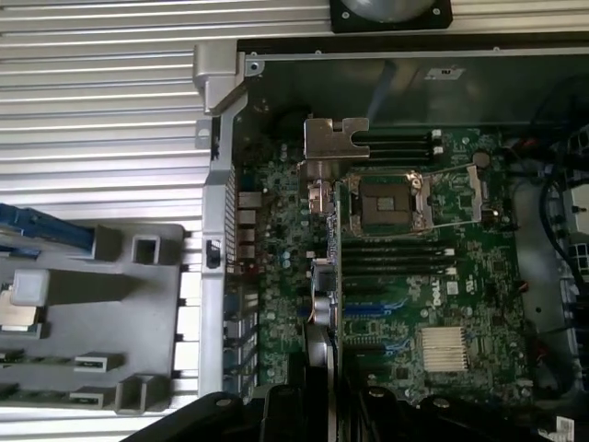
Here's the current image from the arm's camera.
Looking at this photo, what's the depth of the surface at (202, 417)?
Depth: 9 centimeters.

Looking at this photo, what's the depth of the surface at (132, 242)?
Depth: 38 centimeters.

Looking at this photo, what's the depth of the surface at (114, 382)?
Depth: 39 centimeters.

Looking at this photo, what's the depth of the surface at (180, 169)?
Depth: 44 centimeters.

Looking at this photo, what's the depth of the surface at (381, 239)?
Depth: 40 centimeters.

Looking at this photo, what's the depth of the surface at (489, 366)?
Depth: 38 centimeters.

